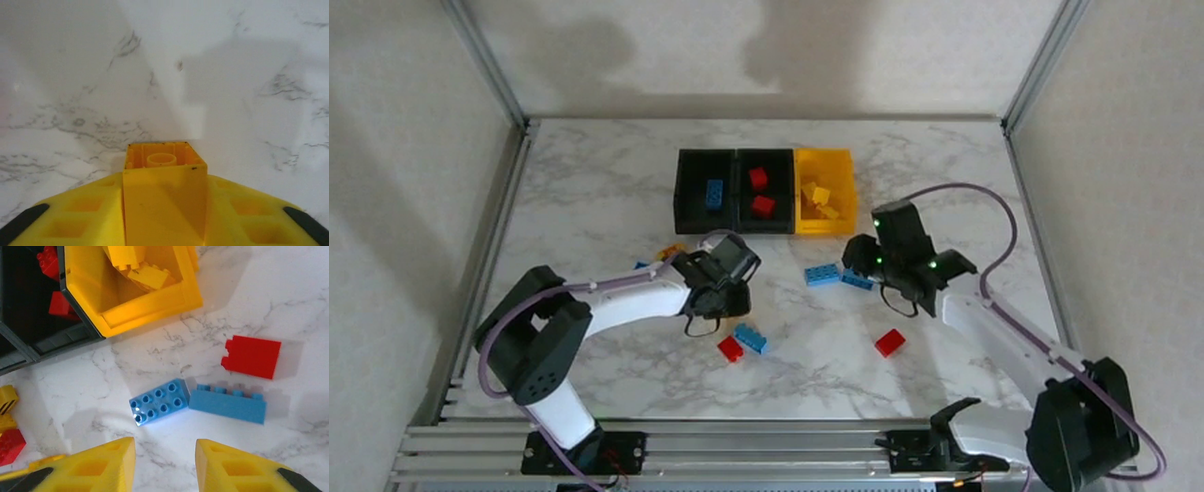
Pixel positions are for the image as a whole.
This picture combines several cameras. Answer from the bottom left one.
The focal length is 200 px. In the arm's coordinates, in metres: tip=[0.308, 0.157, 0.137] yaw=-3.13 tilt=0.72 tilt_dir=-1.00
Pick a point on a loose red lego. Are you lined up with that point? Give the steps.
Loose red lego: at (253, 356)
Spot straight below the gripper: (218, 424)
Error right in the image: about 0.038 m
Error up in the image: about 0.060 m
Image right, in the arm's axes = (cos(yaw), sin(yaw)) = (cos(-3.13), sin(-3.13)) = (-1.000, -0.012)
Image up, in the arm's axes = (-sin(yaw), cos(yaw)) = (0.012, -1.000)
Move = error right * image right + error up * image up = 0.038 * (-1.000, -0.012) + 0.060 * (0.012, -1.000) = (-0.037, -0.060) m
Goal = tip + move = (0.308, 0.157) + (-0.037, -0.060) = (0.271, 0.097) m
Distance to move = sqrt((-0.037)^2 + (-0.060)^2) = 0.070 m
Lined up (within 0.02 m)? 0.070 >= 0.02, so no
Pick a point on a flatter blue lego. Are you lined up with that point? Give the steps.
Flatter blue lego: at (229, 404)
Spot straight below the gripper: (218, 424)
Error right in the image: about 0.016 m
Error up in the image: about 0.020 m
Image right, in the arm's axes = (cos(yaw), sin(yaw)) = (cos(-3.13), sin(-3.13)) = (-1.000, -0.012)
Image up, in the arm's axes = (-sin(yaw), cos(yaw)) = (0.012, -1.000)
Move = error right * image right + error up * image up = 0.016 * (-1.000, -0.012) + 0.020 * (0.012, -1.000) = (-0.016, -0.020) m
Goal = tip + move = (0.308, 0.157) + (-0.016, -0.020) = (0.292, 0.137) m
Distance to move = sqrt((-0.016)^2 + (-0.020)^2) = 0.026 m
Lined up (within 0.02 m)? 0.026 >= 0.02, so no
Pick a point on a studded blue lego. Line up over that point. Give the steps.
Studded blue lego: at (159, 408)
Spot straight below the gripper: (218, 424)
Error right in the image: about -0.054 m
Error up in the image: about 0.016 m
Image right, in the arm's axes = (cos(yaw), sin(yaw)) = (cos(-3.13), sin(-3.13)) = (-1.000, -0.012)
Image up, in the arm's axes = (-sin(yaw), cos(yaw)) = (0.012, -1.000)
Move = error right * image right + error up * image up = -0.054 * (-1.000, -0.012) + 0.016 * (0.012, -1.000) = (0.054, -0.015) m
Goal = tip + move = (0.308, 0.157) + (0.054, -0.015) = (0.362, 0.142) m
Distance to move = sqrt(0.054^2 + (-0.015)^2) = 0.056 m
Lined up before moving (within 0.02 m)? 0.056 >= 0.02, so no
